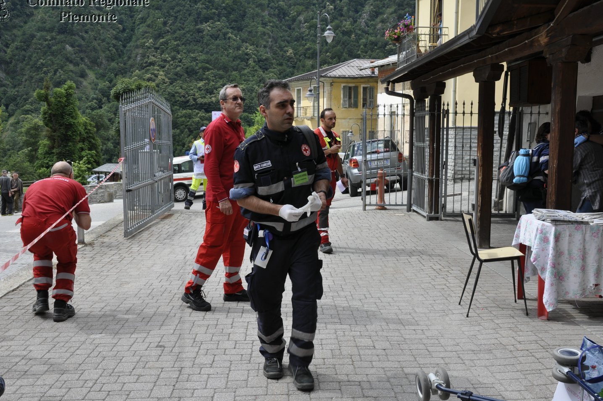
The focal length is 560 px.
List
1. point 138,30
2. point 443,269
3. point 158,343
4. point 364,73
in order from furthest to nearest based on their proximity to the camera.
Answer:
point 138,30, point 364,73, point 443,269, point 158,343

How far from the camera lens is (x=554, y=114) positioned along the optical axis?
6.16 m

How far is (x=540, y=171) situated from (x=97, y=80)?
66928mm

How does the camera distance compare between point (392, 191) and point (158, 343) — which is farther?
point (392, 191)

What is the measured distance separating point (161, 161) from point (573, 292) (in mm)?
10588

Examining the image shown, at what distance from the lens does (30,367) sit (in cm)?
442

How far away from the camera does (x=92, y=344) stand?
4.94 metres

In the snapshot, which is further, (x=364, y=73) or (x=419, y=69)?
(x=364, y=73)

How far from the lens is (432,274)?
7.43 m

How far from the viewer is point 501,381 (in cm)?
407

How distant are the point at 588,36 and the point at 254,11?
66028mm

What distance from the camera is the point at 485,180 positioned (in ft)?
29.5

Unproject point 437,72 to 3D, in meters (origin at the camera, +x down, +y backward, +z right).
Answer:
(-2.49, -11.01, 2.66)

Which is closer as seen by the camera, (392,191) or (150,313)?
(150,313)

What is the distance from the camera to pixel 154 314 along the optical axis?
18.9 feet

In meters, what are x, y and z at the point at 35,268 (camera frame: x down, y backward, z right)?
(0.69, -5.74, -2.69)

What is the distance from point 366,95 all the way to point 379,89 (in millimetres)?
7344

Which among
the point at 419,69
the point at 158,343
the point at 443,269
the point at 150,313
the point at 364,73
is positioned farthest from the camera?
the point at 364,73

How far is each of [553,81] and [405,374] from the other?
387 centimetres

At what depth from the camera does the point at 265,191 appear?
158 inches

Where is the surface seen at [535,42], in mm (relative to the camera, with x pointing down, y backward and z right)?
(-1883, -6705, 2789)

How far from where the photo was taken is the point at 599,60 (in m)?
9.44

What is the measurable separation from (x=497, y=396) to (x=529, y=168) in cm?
526
